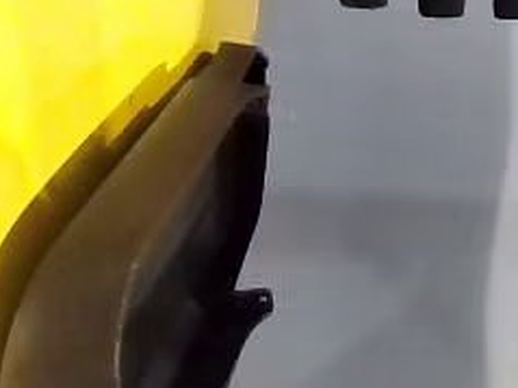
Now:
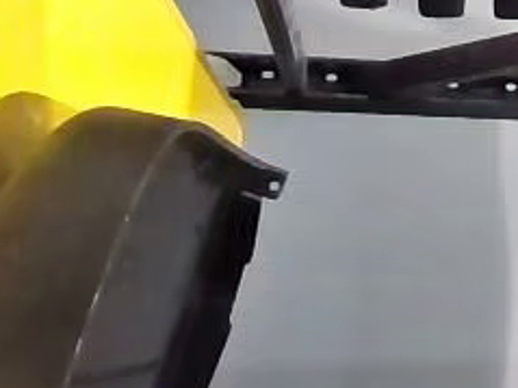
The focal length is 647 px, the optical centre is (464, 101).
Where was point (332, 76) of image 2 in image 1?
out of view
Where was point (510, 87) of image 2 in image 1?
out of view
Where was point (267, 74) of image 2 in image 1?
out of view
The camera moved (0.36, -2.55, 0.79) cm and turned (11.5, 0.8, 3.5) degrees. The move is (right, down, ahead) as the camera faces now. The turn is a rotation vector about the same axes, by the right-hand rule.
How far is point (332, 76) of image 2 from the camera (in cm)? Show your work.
Match in image 1: out of view, so can't triangulate
Depth by eye ≈ 63.2 cm
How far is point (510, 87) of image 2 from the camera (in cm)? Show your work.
Match in image 1: out of view, so can't triangulate
Depth by eye ≈ 66.1 cm
